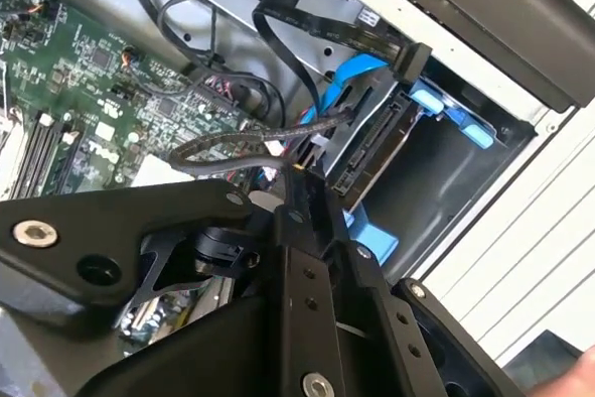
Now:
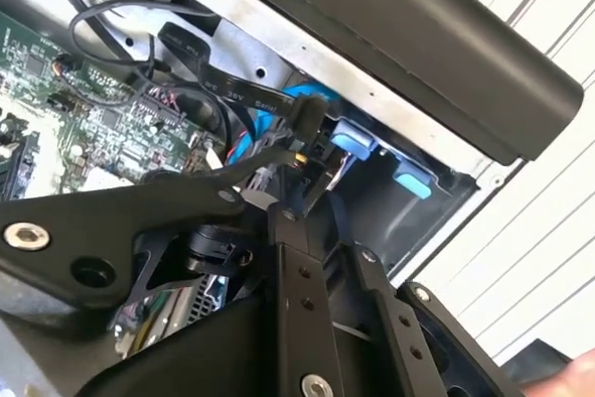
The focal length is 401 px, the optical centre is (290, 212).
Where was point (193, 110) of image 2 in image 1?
[243, 99]
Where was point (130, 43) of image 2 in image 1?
[188, 39]
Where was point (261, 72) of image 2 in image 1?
[328, 51]
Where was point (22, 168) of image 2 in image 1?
[78, 157]
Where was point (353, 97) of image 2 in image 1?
[436, 53]
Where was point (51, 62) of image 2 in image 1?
[118, 55]
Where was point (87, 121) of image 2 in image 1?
[144, 110]
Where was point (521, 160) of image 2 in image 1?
[573, 108]
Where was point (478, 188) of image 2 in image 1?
[536, 135]
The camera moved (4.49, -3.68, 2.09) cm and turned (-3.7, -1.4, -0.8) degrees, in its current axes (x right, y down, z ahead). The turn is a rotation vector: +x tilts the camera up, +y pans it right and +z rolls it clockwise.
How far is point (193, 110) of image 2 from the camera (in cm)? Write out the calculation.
In image 1: (243, 99)
Lens distortion: small
Corrected for the turn = (243, 99) rotated by (3.7, 1.4, 0.8) degrees = (254, 70)
Parallax in x = 254 - 193 = 61 px
Pixels from centre = 254 - 290 = -36 px
Depth = (focal length · move right - pixels from centre · move ahead) / parallax = (401 · 4.49 - (-36) · 2.09) / 61 = (1800.49 - (-75.24)) / 61 = 1875.73 / 61 = 30.7 cm
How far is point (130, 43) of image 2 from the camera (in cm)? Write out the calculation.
In image 1: (188, 39)
Lens distortion: small
Corrected for the turn = (188, 39) rotated by (3.7, 1.4, 0.8) degrees = (198, 7)
Parallax in x = 198 - 130 = 68 px
Pixels from centre = 198 - 290 = -92 px
Depth = (focal length · move right - pixels from centre · move ahead) / parallax = (401 · 4.49 - (-92) · 2.09) / 68 = (1800.49 - (-192.28)) / 68 = 1992.77 / 68 = 29.3 cm
